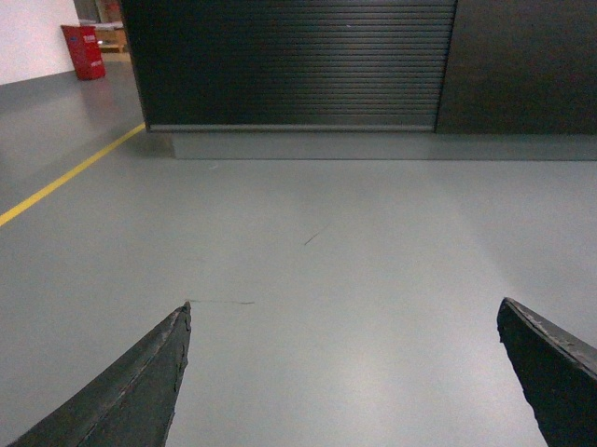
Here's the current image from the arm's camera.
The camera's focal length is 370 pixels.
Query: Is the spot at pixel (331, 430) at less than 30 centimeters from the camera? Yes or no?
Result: no
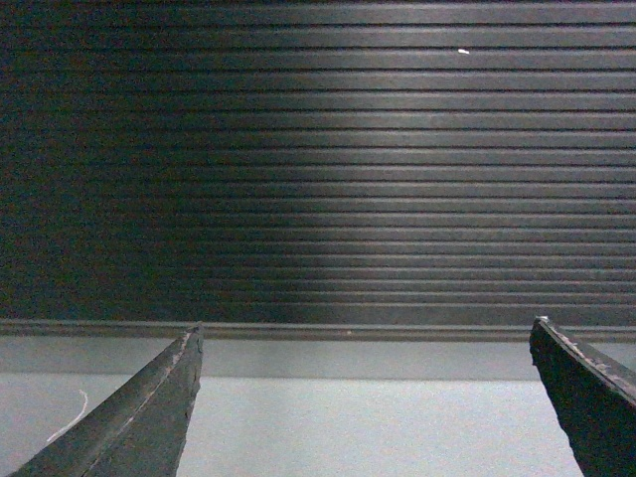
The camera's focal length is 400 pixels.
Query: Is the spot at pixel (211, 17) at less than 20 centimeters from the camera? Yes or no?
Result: no
